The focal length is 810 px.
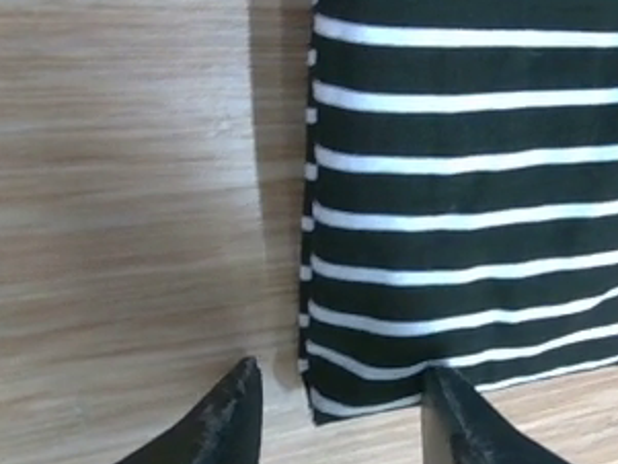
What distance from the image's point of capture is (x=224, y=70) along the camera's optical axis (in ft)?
0.432

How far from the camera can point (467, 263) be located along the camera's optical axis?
15.1 centimetres

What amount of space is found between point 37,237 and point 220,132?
0.033m

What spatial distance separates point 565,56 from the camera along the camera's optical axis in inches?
5.66

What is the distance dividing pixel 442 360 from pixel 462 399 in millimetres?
42

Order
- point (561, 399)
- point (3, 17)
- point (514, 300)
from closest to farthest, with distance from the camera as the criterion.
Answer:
1. point (3, 17)
2. point (514, 300)
3. point (561, 399)

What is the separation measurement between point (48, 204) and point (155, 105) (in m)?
0.022

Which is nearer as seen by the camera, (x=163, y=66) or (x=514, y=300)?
(x=163, y=66)

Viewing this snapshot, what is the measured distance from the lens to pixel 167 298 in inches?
5.51

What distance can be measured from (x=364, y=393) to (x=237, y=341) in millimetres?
28

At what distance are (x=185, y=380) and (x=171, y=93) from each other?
0.052 metres

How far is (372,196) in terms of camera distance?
13.9cm

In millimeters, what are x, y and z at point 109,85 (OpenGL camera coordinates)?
(-30, 22, -126)

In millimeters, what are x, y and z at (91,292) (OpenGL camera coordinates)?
(-35, -10, -134)

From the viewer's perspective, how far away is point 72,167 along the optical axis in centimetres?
12.7

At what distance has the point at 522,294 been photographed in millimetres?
160

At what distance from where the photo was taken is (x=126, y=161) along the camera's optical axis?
130 mm

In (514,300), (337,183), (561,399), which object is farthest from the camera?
(561,399)

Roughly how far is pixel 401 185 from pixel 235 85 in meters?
0.033

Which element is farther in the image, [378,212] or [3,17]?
[378,212]

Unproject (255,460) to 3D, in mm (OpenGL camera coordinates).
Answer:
(-9, -41, -143)

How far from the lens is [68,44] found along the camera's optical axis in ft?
0.399

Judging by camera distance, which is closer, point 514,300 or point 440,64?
point 440,64
